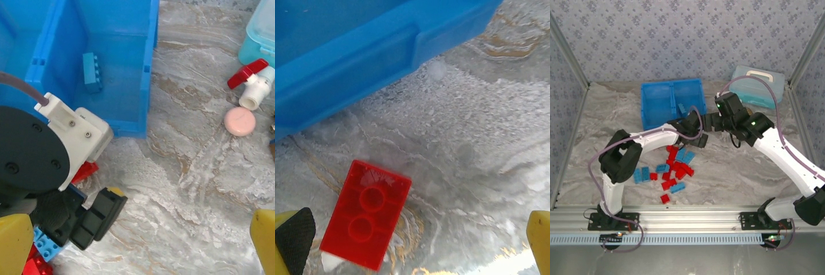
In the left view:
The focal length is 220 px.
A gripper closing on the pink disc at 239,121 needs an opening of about five centimetres.
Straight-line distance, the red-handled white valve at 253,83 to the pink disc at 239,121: seven centimetres.
